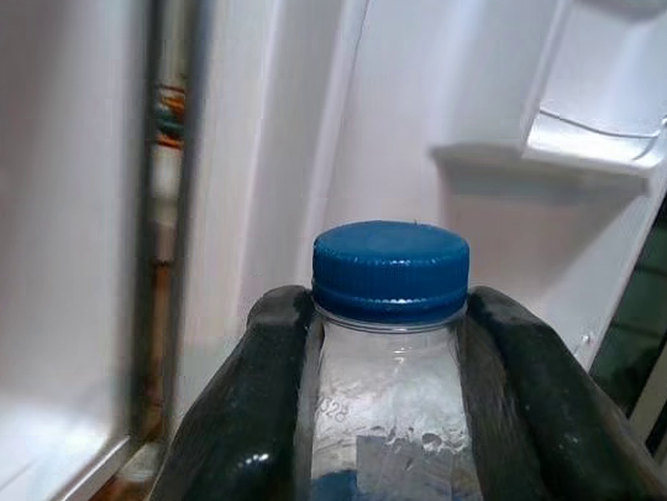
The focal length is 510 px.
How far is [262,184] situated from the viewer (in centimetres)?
29.9

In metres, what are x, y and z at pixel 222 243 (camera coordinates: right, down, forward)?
(-0.069, -0.005, 0.316)

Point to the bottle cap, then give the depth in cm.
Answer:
(390, 271), 8.0 cm

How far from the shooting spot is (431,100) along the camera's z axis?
335 millimetres

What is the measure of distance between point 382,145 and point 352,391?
0.897 ft

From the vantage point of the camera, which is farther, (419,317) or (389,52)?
(389,52)

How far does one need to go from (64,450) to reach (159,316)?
12.8 cm

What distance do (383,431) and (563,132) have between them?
0.337m

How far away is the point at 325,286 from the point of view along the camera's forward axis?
0.087 metres

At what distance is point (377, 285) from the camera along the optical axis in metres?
0.081

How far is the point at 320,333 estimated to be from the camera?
8.6 centimetres

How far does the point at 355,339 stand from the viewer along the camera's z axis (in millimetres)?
84

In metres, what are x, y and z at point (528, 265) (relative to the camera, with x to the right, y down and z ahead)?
(0.164, 0.012, 0.420)

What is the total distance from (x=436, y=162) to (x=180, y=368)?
0.230 meters

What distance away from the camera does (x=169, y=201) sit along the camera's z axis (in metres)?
0.320

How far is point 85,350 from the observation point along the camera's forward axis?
1.205 ft

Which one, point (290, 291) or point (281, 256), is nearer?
point (290, 291)
